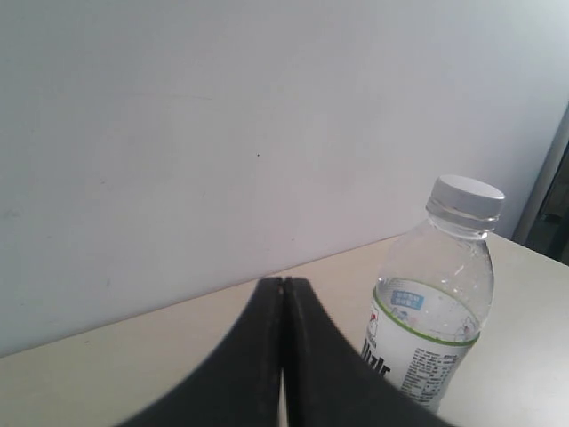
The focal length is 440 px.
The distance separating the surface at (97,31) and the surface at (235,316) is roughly 12.0 in.
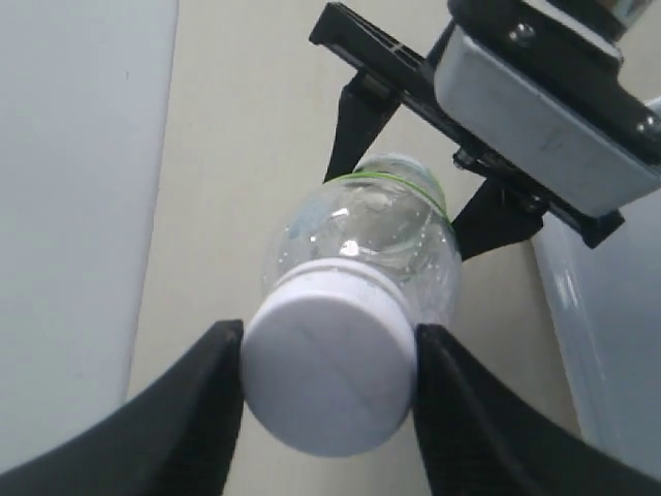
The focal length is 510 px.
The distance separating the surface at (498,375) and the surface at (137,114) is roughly 13.9 in.
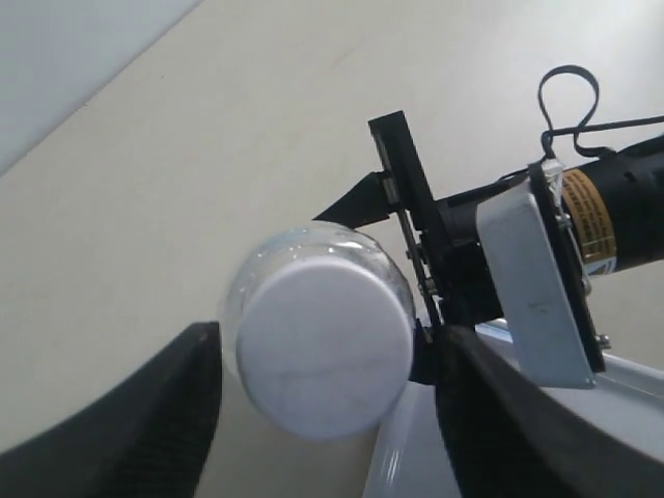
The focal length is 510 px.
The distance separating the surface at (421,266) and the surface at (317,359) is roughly 6.4 in.
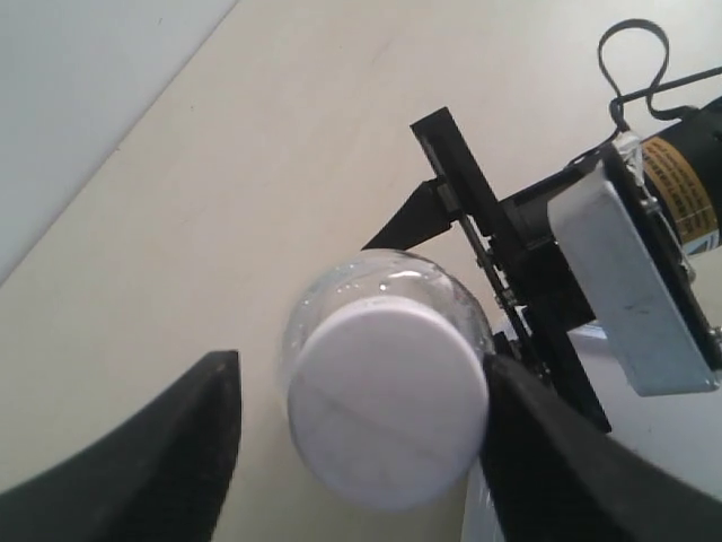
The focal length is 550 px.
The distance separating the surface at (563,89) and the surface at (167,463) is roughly 16.0 in.
